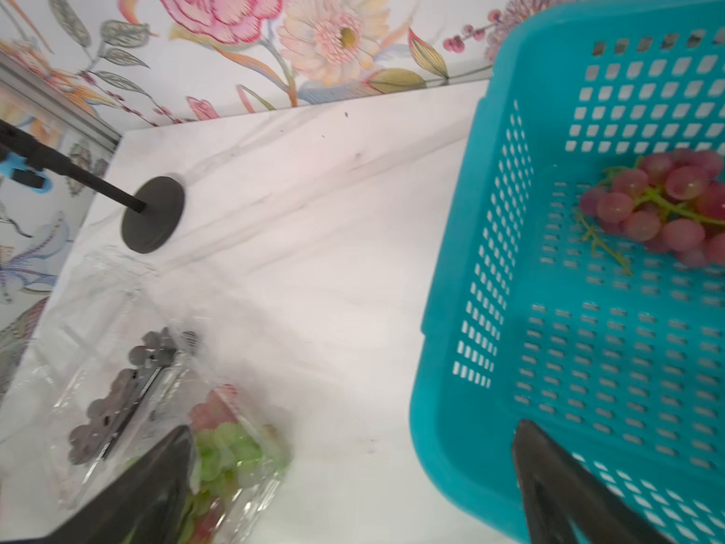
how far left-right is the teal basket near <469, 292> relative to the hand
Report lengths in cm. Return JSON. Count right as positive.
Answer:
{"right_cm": 6.6}
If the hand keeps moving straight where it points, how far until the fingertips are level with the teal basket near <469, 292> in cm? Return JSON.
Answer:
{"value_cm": 8.9}
